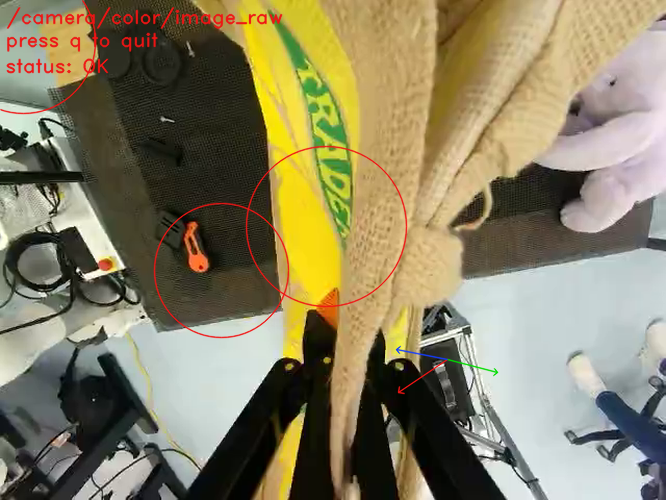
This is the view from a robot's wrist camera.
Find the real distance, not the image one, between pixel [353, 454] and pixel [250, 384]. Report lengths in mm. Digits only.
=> 1575
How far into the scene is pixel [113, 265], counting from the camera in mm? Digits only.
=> 640
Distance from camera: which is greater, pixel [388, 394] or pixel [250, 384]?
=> pixel [250, 384]
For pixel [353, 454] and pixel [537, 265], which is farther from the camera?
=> pixel [537, 265]
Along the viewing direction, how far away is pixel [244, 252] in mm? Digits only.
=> 512
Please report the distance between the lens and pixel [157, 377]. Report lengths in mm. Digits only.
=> 1418
